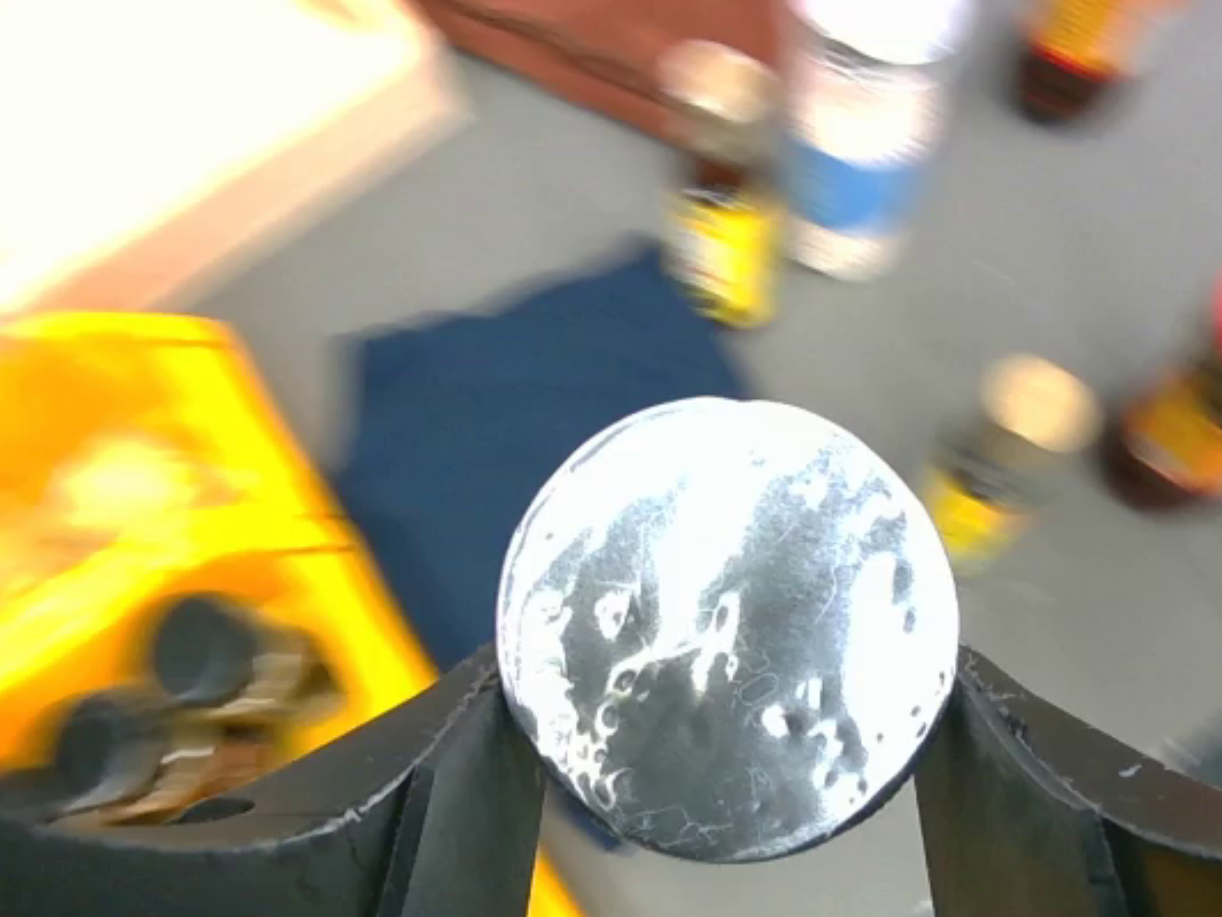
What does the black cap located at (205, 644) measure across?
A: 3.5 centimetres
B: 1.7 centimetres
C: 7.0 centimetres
A
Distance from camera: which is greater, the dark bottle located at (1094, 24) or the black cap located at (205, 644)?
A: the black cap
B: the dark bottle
B
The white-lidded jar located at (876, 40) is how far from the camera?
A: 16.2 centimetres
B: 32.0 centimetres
B
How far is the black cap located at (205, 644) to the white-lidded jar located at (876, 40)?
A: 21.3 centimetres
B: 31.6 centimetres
B
